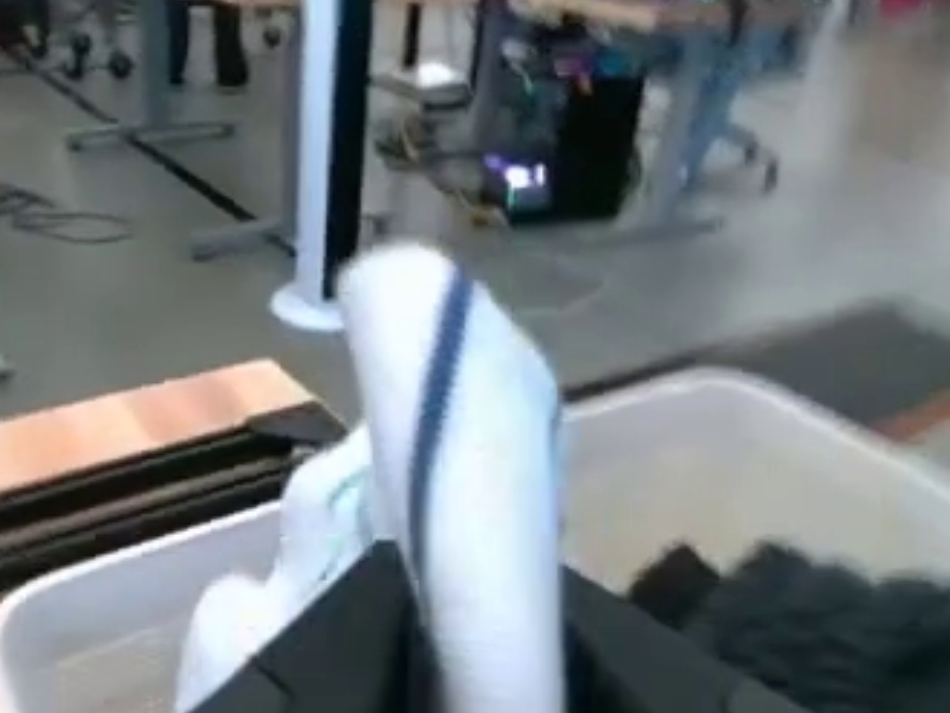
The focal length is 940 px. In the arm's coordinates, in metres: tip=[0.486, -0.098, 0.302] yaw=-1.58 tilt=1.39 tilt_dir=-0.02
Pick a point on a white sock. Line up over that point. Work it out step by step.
White sock: pixel (457, 454)
Going straight down, the gripper lands at: (462, 615)
Gap right in the image ~ -0.003 m
Gap up in the image ~ -0.004 m
Image right, in the arm's axes = (cos(yaw), sin(yaw)) = (cos(-1.58), sin(-1.58)) = (-0.009, -1.000)
Image up, in the arm's axes = (-sin(yaw), cos(yaw)) = (1.000, -0.009)
Move = gap right * image right + gap up * image up = -0.003 * (-0.009, -1.000) + (-0.004) * (1.000, -0.009) = (-0.004, 0.003) m
Target = tip + move = (0.486, -0.098) + (-0.004, 0.003) = (0.482, -0.095) m
Length of the move = sqrt((-0.004)**2 + 0.003**2) = 0.005 m
Lined up already (within 0.02 m)? 0.005 < 0.02, so yes
